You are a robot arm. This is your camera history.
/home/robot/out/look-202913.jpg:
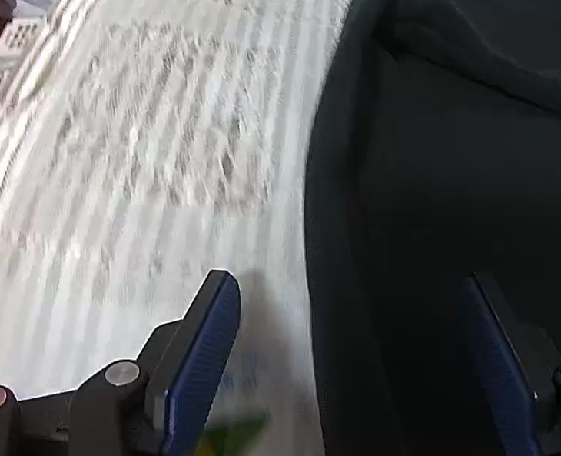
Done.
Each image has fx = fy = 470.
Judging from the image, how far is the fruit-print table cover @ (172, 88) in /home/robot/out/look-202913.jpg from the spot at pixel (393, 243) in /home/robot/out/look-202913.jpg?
9.7 cm
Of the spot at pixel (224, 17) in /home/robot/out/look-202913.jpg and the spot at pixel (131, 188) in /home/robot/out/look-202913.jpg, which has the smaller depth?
the spot at pixel (131, 188) in /home/robot/out/look-202913.jpg
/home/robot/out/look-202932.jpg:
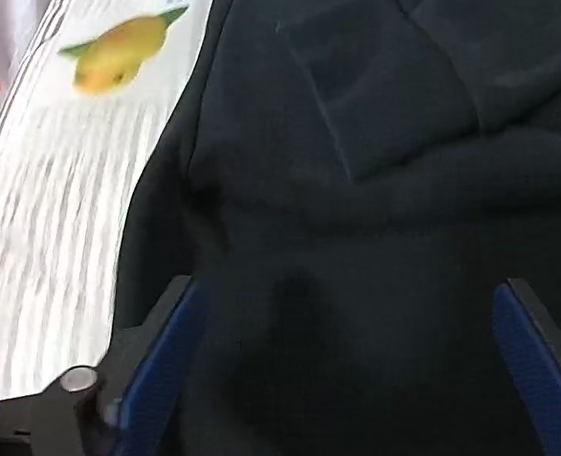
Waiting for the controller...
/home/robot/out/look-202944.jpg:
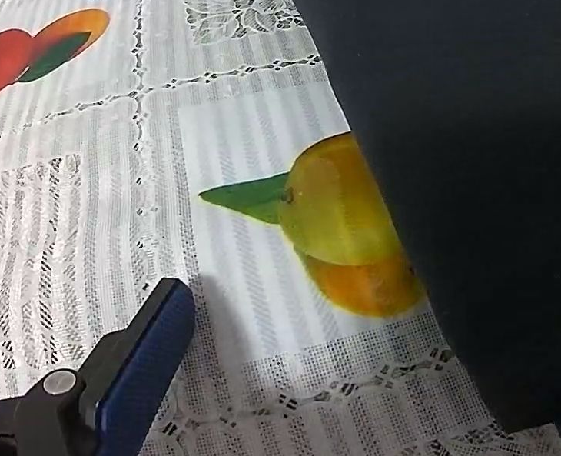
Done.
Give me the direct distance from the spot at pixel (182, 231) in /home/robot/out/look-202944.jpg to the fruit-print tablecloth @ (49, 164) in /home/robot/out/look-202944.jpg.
6.3 cm
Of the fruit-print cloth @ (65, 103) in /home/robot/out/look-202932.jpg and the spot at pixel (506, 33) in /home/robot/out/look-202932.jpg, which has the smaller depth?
the spot at pixel (506, 33) in /home/robot/out/look-202932.jpg
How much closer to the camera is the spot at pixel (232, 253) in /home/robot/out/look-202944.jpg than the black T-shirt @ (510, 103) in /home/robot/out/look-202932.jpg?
4.7 cm
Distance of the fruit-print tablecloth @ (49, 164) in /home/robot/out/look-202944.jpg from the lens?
15.9 cm
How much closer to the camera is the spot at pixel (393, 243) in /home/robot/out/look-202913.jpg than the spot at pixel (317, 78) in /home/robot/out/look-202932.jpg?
5.6 cm
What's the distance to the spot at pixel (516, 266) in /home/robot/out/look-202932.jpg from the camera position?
16.1 cm
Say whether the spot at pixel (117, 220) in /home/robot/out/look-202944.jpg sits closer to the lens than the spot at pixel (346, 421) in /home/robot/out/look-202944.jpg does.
nope
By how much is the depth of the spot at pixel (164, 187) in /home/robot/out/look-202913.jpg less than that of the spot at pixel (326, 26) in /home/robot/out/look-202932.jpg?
6.0 cm
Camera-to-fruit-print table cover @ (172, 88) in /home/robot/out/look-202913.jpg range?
16.9 cm
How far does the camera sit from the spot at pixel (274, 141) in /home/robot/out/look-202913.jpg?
16.1 cm
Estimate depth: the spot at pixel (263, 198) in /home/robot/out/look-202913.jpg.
15.1 cm
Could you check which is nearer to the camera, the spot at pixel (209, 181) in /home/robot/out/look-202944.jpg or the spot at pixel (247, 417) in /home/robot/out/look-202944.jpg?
the spot at pixel (247, 417) in /home/robot/out/look-202944.jpg
